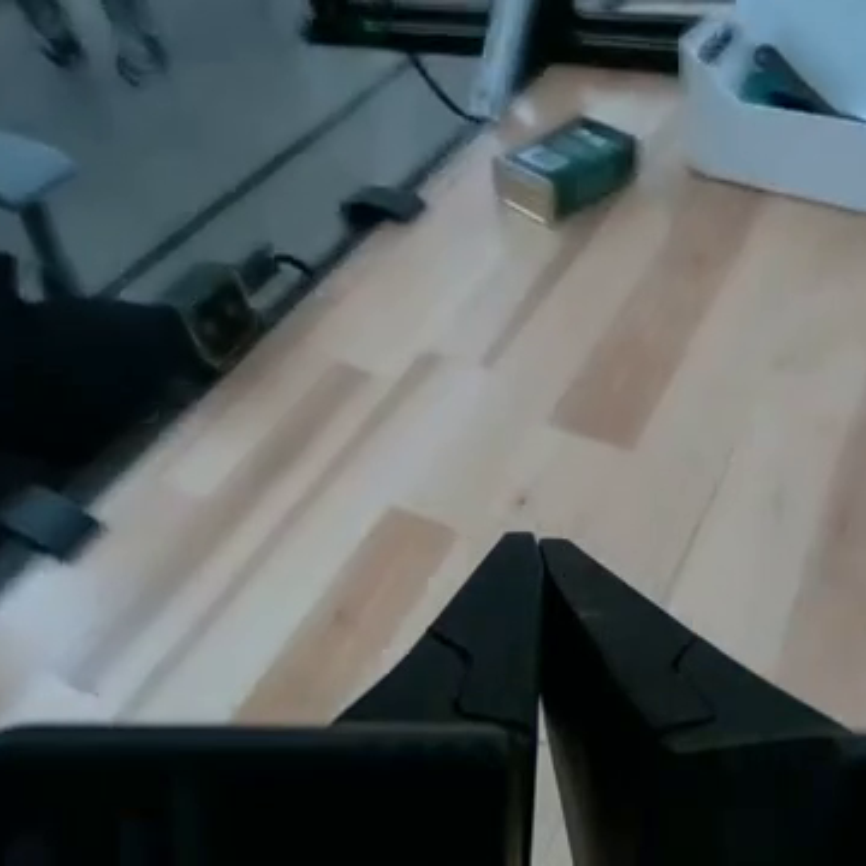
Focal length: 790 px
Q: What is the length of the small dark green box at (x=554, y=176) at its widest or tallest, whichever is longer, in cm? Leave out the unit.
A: 9.4
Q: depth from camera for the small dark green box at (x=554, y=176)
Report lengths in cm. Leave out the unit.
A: 49.3
